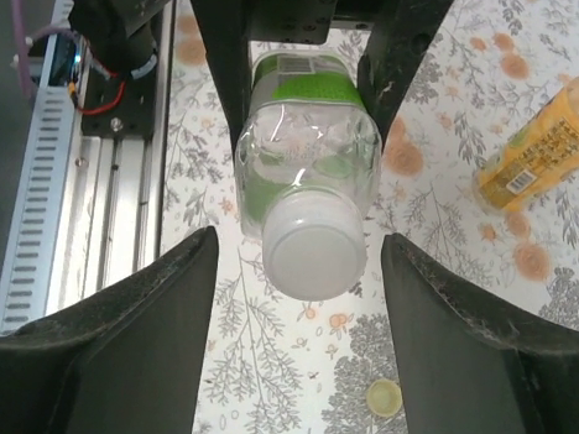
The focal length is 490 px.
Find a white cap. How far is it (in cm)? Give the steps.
Position in the image: (314, 240)
Edge pixels: (309, 191), (318, 299)
Span in the image = √((318 − 309)² + (299 − 191)²) = 108 px
True span ≈ 3.4 cm
Depth = focal length × true span / span in the image = 490 × 3.4 / 108 = 15.4 cm
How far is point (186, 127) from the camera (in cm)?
51.4
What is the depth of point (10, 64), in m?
0.513
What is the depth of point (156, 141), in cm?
50.3
